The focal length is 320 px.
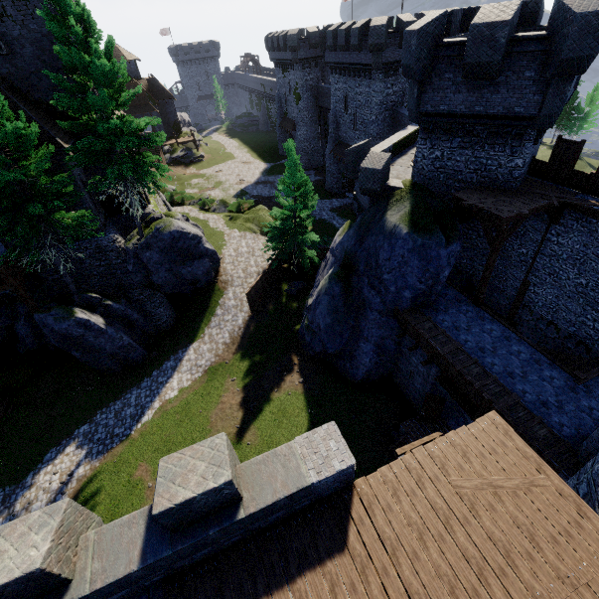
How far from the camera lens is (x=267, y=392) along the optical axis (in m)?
20.6

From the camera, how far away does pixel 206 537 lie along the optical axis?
5.83m

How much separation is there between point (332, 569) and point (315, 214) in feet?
118

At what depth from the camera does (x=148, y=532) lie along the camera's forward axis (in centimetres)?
592

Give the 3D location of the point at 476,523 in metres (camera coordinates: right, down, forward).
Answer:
(3.50, 4.42, 6.40)

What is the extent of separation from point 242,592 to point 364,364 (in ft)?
47.7

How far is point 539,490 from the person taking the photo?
671cm

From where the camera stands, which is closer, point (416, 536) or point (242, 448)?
point (416, 536)

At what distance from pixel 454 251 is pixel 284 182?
13.5 m

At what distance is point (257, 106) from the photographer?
7579 cm

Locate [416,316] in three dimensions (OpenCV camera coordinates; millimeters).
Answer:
(5993, 841, 16334)

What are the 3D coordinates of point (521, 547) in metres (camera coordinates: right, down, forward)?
(4.14, 4.63, 6.06)

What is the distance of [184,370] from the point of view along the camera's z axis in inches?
894

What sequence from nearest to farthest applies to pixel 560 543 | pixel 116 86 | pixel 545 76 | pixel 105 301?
pixel 560 543 → pixel 545 76 → pixel 116 86 → pixel 105 301

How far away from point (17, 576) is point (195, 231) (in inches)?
831

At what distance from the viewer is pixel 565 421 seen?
11.7 meters

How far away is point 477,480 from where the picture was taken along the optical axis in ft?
22.8

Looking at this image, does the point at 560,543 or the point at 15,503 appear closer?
the point at 560,543

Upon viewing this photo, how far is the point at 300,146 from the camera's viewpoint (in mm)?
49362

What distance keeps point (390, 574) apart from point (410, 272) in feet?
41.8

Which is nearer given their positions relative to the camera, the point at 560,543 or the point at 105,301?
the point at 560,543

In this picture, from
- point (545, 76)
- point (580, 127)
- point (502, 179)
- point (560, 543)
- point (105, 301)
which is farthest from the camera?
point (580, 127)

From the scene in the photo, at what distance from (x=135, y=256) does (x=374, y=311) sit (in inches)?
635
